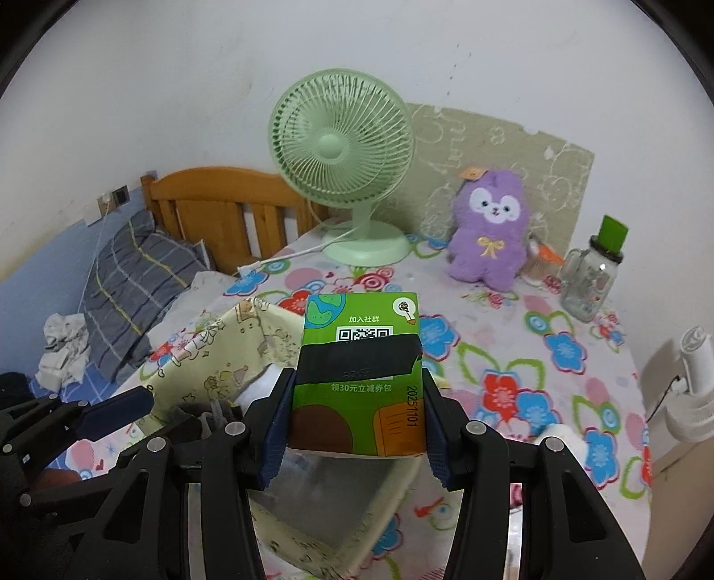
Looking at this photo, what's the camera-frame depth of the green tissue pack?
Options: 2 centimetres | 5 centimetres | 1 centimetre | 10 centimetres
10 centimetres
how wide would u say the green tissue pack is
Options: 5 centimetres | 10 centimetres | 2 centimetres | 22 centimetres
5 centimetres
